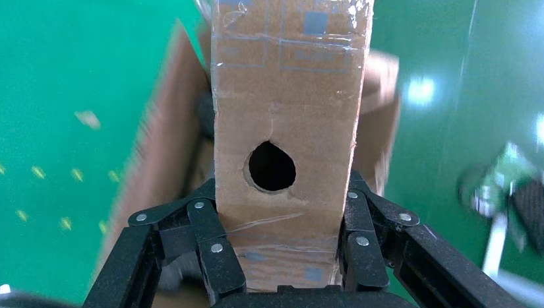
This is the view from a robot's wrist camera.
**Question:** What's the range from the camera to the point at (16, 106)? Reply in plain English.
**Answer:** Along the camera's viewing axis, the point at (16, 106) is 18.3 in out.

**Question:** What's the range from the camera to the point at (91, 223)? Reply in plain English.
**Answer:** Along the camera's viewing axis, the point at (91, 223) is 19.2 in out.

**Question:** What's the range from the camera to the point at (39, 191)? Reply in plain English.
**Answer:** Along the camera's viewing axis, the point at (39, 191) is 18.7 in out.

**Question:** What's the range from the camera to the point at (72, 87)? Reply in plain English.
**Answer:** Along the camera's viewing axis, the point at (72, 87) is 18.6 in out.

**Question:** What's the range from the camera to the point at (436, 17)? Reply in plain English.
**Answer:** Along the camera's viewing axis, the point at (436, 17) is 21.8 in out.

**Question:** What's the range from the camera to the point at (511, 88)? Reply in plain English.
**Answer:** Along the camera's viewing axis, the point at (511, 88) is 22.4 in out.

